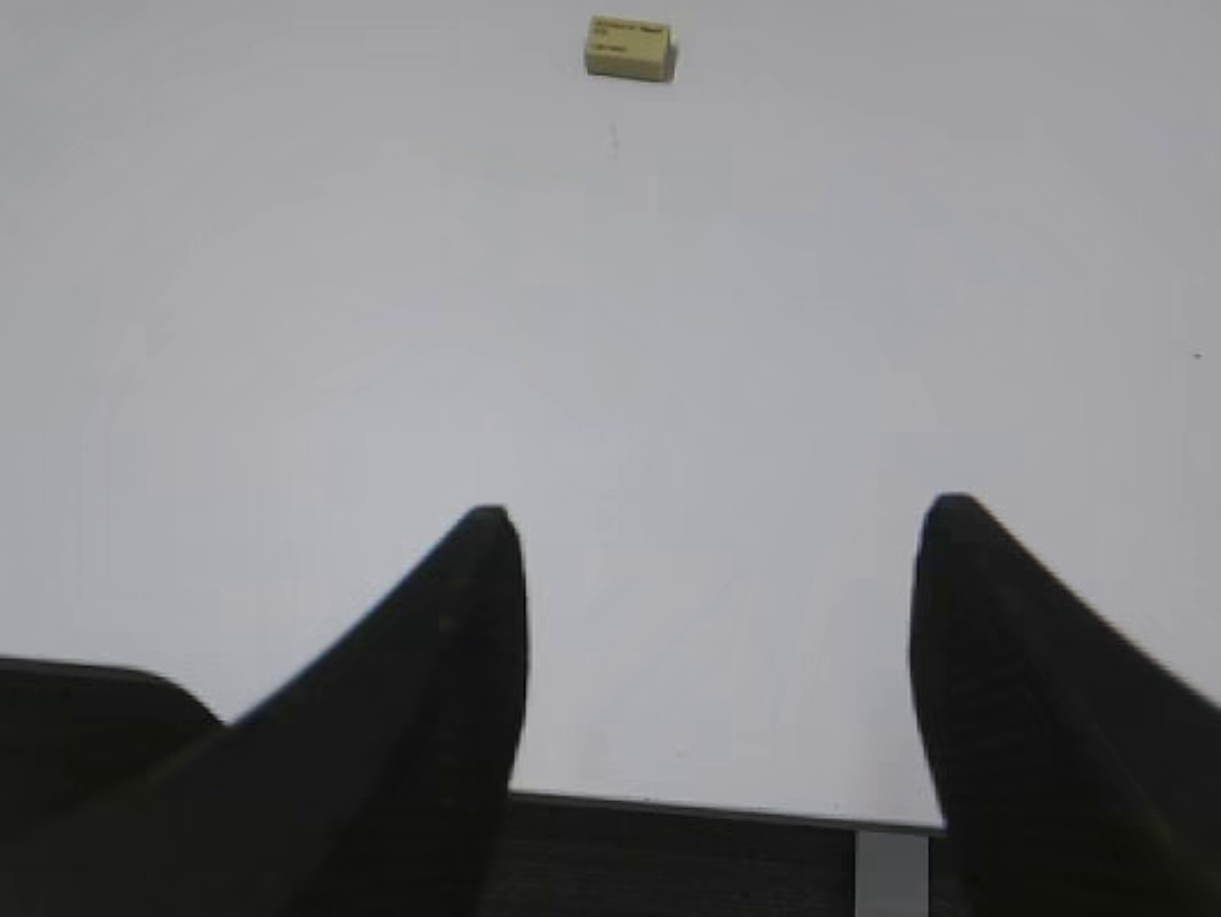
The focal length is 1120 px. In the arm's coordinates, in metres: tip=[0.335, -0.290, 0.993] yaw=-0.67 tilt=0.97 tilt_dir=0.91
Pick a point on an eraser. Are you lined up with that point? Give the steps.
Eraser: pixel (632, 51)
Where the gripper would land if lowered straight down: (724, 855)
Offset right in the image: about -0.031 m
Offset up in the image: about 0.284 m
Image right, in the arm's axes = (cos(yaw), sin(yaw)) = (cos(-0.67), sin(-0.67)) = (0.784, -0.621)
Image up, in the arm's axes = (-sin(yaw), cos(yaw)) = (0.621, 0.784)
Move = offset right * image right + offset up * image up = -0.031 * (0.784, -0.621) + 0.284 * (0.621, 0.784) = (0.152, 0.242) m
Target = tip + move = (0.335, -0.290) + (0.152, 0.242) = (0.487, -0.048) m
Length of the move = sqrt(0.152^2 + 0.242^2) = 0.286 m
Lined up (within 0.02 m)? 0.286 >= 0.02, so no
